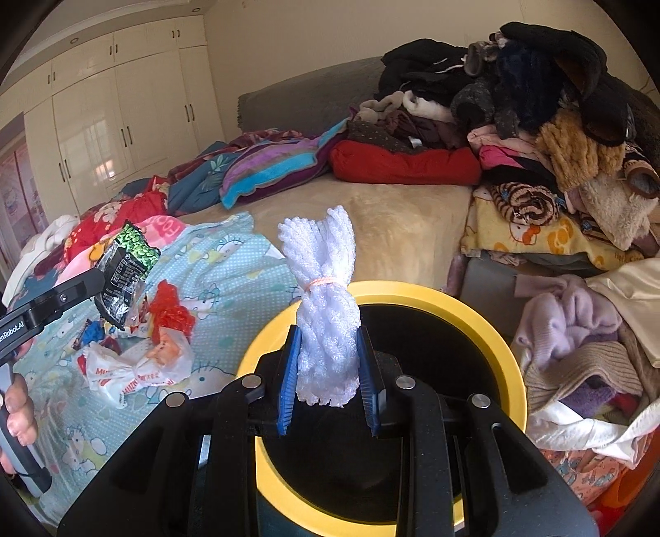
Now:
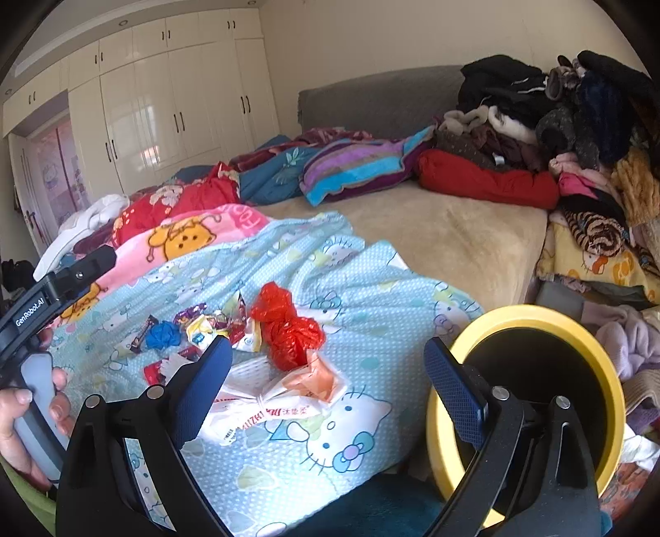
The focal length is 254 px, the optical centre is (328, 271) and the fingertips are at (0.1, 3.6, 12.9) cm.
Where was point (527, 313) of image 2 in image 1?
[382, 289]
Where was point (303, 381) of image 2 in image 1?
[157, 352]
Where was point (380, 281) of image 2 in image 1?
[251, 271]
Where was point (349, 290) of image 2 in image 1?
[225, 281]
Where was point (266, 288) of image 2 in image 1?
[160, 285]
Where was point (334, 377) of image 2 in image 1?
[179, 349]
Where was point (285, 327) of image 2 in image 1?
[162, 314]
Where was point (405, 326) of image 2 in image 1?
[260, 309]
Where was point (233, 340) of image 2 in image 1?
[133, 329]
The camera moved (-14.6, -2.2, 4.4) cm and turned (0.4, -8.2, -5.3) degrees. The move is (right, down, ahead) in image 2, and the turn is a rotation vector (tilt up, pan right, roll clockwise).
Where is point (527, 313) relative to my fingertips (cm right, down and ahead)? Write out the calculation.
In image 1: (382, 289)
Lens distortion: too large to triangulate
Estimated depth ~ 23.6 cm
Right of the camera ~ 24.5 cm
Down from the camera ~ 5.2 cm
Offset = (right, down, depth) - fingertips = (24.5, 5.2, 23.6) - (0.1, 3.6, 12.9) = (24.4, 1.6, 10.7) cm
Between the fingers? no
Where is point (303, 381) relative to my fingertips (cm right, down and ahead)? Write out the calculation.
In image 1: (157, 352)
Lens distortion: too large to triangulate
Estimated depth ~ 21.0 cm
Right of the camera ~ -2.2 cm
Down from the camera ~ 9.9 cm
Offset = (right, down, depth) - fingertips = (-2.2, 9.9, 21.0) - (0.1, 3.6, 12.9) = (-2.3, 6.3, 8.1) cm
Between the fingers? no
